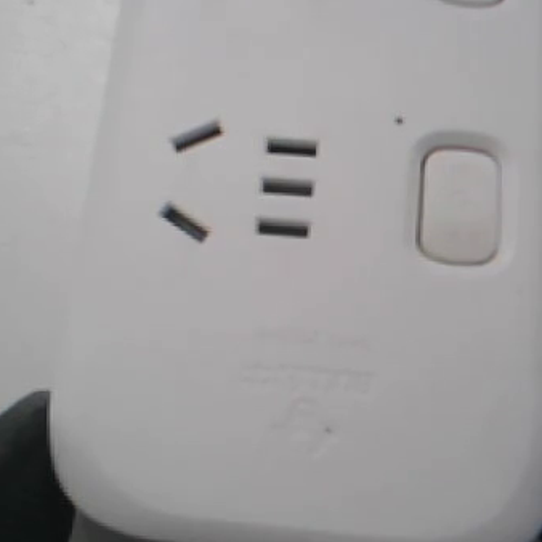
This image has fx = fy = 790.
If you crop this photo a little at a time from the bottom edge, which of the switch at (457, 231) or the power strip gets cut off first? the power strip
Cropping in from just one edge, from which edge, bottom or top, would the switch survive longer than the power strip? bottom
Suppose the power strip is pushed on its right side, camera view. Does it slide toward the switch? no
If this shot were displayed unmirrored, unlike a selfie preview, is the power strip on the right or left of the switch? left
